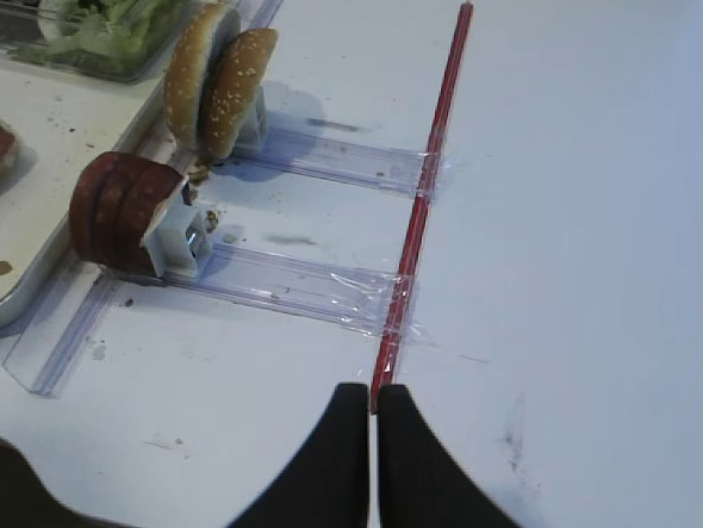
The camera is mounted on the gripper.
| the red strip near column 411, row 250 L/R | right |
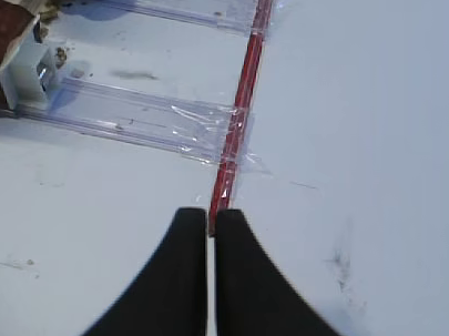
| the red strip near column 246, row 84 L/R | right |
